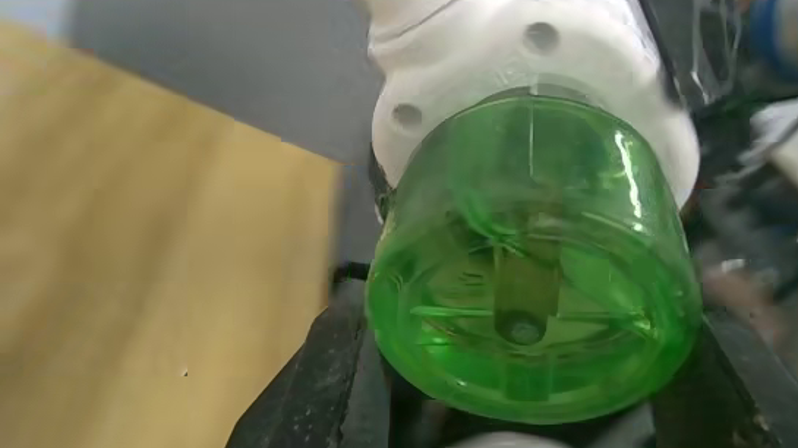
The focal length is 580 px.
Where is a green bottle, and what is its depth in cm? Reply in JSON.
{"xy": [535, 295], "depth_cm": 7.2}
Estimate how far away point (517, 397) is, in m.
0.08
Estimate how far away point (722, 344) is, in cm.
7.0
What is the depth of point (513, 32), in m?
0.09
